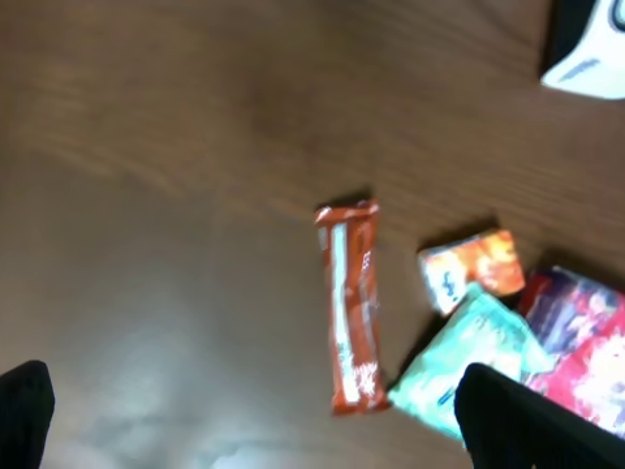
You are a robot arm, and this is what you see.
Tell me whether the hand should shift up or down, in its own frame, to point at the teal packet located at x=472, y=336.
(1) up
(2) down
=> 2
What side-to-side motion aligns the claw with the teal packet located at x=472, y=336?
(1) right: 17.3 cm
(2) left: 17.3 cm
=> 1
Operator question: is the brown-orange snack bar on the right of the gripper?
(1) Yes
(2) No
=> 1
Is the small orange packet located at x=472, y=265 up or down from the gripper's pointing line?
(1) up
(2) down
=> 2
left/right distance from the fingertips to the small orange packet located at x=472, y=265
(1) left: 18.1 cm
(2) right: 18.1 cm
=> 2
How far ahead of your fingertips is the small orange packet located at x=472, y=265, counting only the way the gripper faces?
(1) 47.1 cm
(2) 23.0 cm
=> 2
